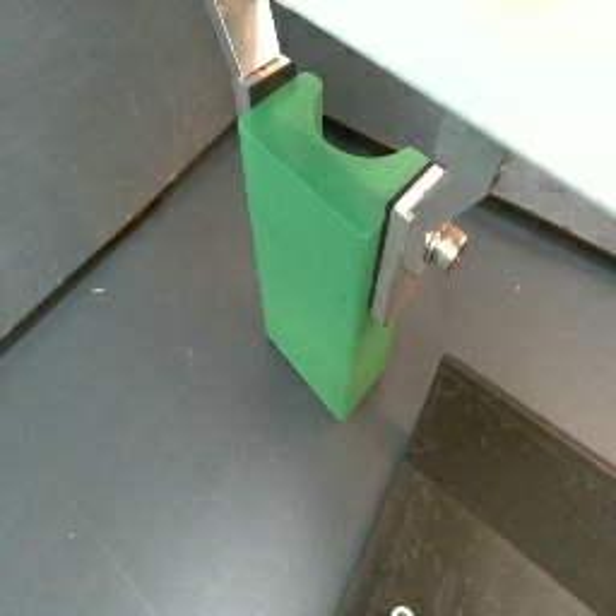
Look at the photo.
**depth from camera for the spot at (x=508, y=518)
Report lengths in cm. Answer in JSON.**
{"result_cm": 15.1}

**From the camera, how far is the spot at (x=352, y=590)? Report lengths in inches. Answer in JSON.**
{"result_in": 5.8}

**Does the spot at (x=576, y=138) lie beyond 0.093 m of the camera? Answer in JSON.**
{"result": false}

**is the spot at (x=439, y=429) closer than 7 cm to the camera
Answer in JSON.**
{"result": false}

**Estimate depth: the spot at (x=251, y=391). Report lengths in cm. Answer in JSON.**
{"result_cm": 19.8}

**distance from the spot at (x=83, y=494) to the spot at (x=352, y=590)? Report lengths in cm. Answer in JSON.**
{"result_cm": 12.8}

